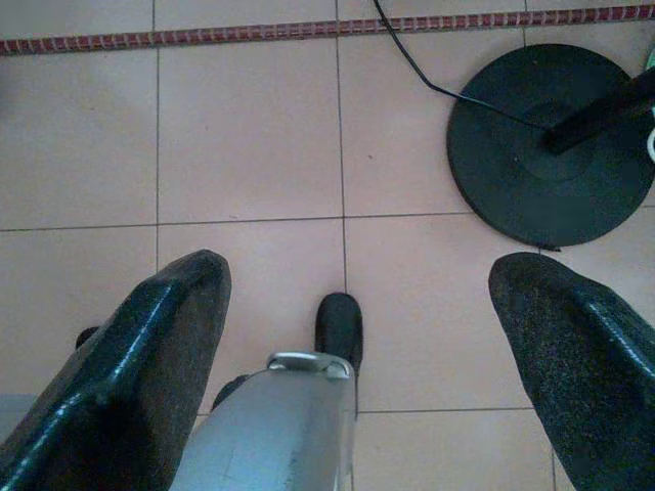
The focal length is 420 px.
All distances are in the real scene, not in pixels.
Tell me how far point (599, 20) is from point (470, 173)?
12.51 inches

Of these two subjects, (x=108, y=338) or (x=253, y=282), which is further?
(x=253, y=282)

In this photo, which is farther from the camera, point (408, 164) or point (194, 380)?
point (408, 164)

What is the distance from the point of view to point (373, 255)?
658mm

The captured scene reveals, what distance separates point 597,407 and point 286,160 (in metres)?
0.63

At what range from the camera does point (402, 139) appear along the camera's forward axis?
2.174 ft

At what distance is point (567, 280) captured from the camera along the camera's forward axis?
3.05 inches

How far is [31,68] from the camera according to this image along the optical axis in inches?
28.39

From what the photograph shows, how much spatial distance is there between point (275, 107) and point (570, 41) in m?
0.46

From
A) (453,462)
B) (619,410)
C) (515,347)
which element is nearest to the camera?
(619,410)

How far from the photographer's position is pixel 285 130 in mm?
671

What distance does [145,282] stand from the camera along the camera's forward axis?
0.251 feet

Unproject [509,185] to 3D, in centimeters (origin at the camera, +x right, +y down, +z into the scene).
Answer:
(27.1, -8.2, 64.5)

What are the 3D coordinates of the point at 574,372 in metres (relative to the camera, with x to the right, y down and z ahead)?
(0.041, 0.022, 0.071)

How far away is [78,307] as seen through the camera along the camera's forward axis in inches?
26.40

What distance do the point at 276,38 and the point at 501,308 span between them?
682 mm

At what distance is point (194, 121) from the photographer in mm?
685

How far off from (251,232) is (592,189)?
1.687 ft

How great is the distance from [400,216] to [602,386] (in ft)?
1.97

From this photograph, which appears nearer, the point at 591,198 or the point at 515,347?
the point at 515,347

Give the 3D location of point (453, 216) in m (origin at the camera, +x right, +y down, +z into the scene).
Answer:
(0.191, -0.037, 0.653)

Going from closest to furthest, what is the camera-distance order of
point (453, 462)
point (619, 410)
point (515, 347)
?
point (619, 410) → point (515, 347) → point (453, 462)

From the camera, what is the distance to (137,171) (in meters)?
0.68
